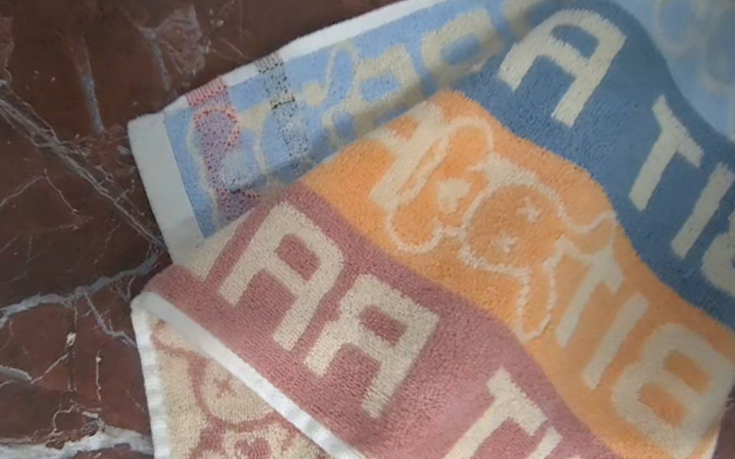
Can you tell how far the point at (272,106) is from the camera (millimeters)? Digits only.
236
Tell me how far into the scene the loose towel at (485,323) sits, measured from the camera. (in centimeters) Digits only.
23.4
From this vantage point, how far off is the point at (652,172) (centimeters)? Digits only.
27.8
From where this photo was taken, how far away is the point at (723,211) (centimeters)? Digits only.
28.8
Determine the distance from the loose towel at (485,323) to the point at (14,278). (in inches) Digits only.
7.2
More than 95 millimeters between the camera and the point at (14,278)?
yes
